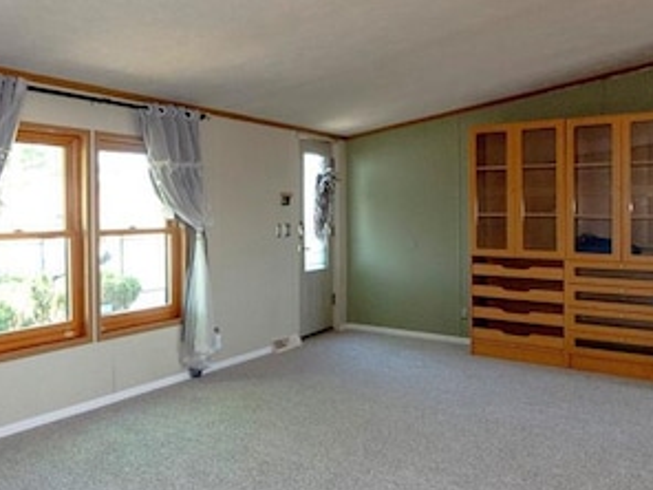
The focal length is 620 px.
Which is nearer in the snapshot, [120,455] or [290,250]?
[120,455]

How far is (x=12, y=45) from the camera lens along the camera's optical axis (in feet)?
9.83

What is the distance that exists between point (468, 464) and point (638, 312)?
2.80 m

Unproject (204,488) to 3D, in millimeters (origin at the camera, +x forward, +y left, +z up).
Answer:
(2945, 600, -1172)

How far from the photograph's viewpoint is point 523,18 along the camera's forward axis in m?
4.17

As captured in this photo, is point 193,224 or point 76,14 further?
point 193,224

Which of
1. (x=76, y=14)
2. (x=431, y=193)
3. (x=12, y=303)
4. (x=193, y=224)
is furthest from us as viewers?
(x=431, y=193)

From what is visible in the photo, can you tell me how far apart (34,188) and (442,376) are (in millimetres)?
3554

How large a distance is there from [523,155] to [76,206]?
13.3ft

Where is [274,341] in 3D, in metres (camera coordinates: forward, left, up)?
(6.08, 0.54, -0.93)

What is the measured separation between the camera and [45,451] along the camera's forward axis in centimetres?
323

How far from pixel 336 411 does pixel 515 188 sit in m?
2.91

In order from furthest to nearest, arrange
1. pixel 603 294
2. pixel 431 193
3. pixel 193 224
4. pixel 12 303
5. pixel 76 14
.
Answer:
pixel 431 193
pixel 603 294
pixel 193 224
pixel 12 303
pixel 76 14

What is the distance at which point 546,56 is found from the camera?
524cm

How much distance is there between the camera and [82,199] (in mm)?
3964

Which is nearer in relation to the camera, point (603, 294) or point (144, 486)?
point (144, 486)

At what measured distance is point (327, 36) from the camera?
3.81m

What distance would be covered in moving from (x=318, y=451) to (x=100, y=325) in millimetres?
1704

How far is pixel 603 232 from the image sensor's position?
5.92m

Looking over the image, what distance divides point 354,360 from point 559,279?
73.6 inches

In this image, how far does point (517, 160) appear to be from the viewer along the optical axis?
20.1 ft

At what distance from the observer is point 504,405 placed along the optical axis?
15.4ft

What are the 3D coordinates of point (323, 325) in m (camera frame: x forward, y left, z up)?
(7.21, 0.10, -0.91)
